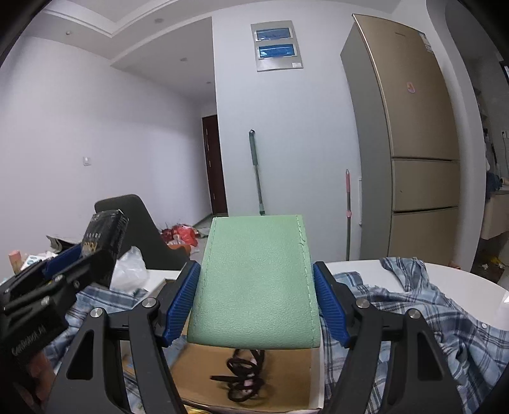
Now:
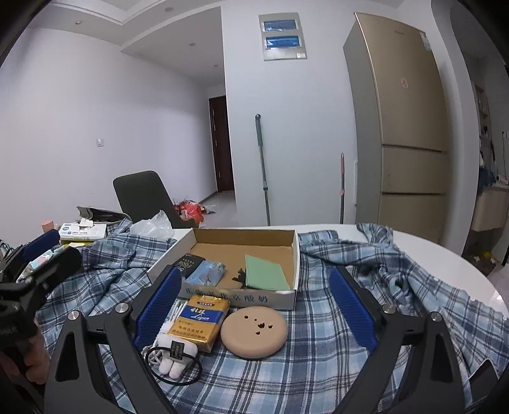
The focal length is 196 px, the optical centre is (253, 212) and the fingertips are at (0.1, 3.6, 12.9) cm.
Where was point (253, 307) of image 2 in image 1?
out of view
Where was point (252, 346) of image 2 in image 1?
out of view
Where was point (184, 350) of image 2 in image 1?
out of view
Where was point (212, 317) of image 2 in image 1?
out of view
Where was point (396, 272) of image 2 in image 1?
[452, 338]
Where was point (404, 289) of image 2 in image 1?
[463, 359]
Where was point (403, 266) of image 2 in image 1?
[462, 328]
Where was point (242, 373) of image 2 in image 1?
out of view
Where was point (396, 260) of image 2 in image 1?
[453, 321]
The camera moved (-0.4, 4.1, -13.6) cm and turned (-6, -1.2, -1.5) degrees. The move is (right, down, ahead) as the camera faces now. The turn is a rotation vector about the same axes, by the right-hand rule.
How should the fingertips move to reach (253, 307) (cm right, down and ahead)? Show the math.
Same point in image 1: out of view, so can't triangulate
Depth by eye ≈ 24.1 cm
Right of the camera ≈ -0.1 cm
Down from the camera ≈ 12.6 cm
From the fingertips = (right, down, depth) - fingertips = (-0.1, 12.6, 24.1) - (0.1, 3.6, 12.9) = (-0.2, 9.0, 11.2) cm
Would the fingertips close on that exact spot? no
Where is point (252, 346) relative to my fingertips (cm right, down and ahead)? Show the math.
Same point in image 1: out of view, so can't triangulate
Depth by eye ≈ 18.1 cm
Right of the camera ≈ -0.1 cm
Down from the camera ≈ 14.8 cm
From the fingertips = (right, down, depth) - fingertips = (-0.1, 14.8, 18.1) - (0.1, 3.6, 12.9) = (-0.2, 11.2, 5.2) cm
Would the fingertips close on that exact spot? no
